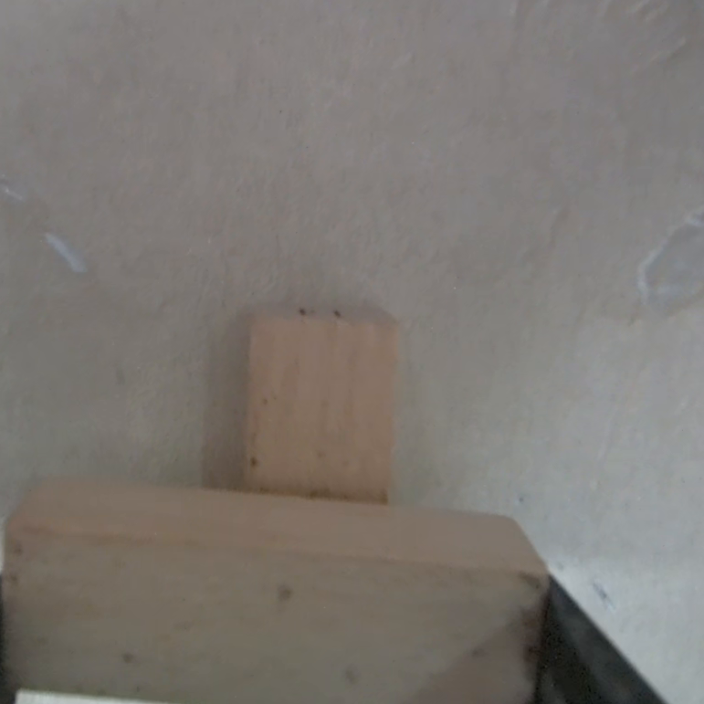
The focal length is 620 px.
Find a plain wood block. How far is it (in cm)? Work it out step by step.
Position in the image: (190, 597)
Endpoints: (4, 578), (537, 629)
Size in pixels = √((537 − 4)² + (629 − 578)²) = 535 px
Physical size ≈ 7.3 cm
Distance from the camera = focal length × physical size ÷ size in pixels = 620 × 7.3 ÷ 535 = 8.5 cm
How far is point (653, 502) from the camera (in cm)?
11.7
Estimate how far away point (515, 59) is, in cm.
11.0
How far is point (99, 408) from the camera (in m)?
0.117
